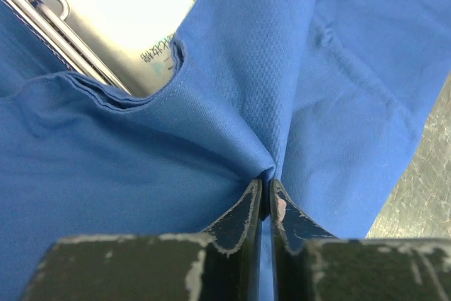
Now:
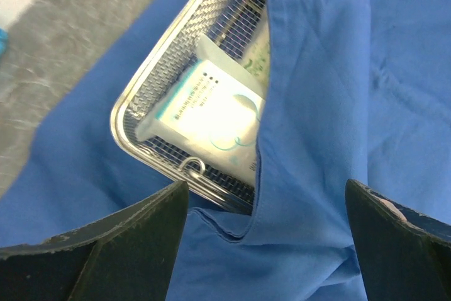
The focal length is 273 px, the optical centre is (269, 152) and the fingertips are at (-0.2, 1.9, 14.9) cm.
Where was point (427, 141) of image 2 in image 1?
[361, 112]
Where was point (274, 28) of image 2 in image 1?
out of view
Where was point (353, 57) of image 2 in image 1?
out of view
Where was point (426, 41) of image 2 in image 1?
[373, 24]
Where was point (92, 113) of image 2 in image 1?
out of view
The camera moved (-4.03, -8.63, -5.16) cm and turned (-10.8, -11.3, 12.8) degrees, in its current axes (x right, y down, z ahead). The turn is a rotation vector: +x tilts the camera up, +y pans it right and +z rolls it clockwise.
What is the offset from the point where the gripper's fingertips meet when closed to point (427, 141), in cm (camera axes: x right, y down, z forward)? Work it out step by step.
Same point in image 1: (361, 112)
Lens distortion: small
Corrected for the turn = (361, 112) rotated by (10.8, 11.3, -12.8) degrees = (414, 22)
Shift in y = 22 - 141 = -119 px
Pixels from centre = 22 - 152 = -130 px
Depth = (focal length * move down - pixels from centre * move ahead) / shift = (273 * (-8.63) - (-130) * (-5.16)) / (-119) = (-2355.99 - 670.8) / (-119) = -3026.79 / (-119) = 25.4 cm
Right of the camera: about 14.8 cm
Down from the camera: about -0.9 cm
From the fingertips = (right, down, depth) - fingertips = (14.8, -0.9, 25.4) - (-0.2, 1.9, 14.9) = (15.0, -2.8, 10.5) cm
Is that point where the fingertips would close? no
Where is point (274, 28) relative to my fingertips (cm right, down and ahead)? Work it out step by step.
Same point in image 1: out of view, so can't triangulate
Depth: about 21.7 cm
Right of the camera = (x - centre x) * depth / focal length = (274 - 269) * 21.7 / 273 = 0.4 cm
Down from the camera = (y - centre y) * depth / focal length = (28 - 152) * 21.7 / 273 = -9.9 cm
From the fingertips = (right, down, depth) - fingertips = (0.4, -9.9, 21.7) - (-0.2, 1.9, 14.9) = (0.6, -11.8, 6.8) cm
Is that point where the fingertips would close? no
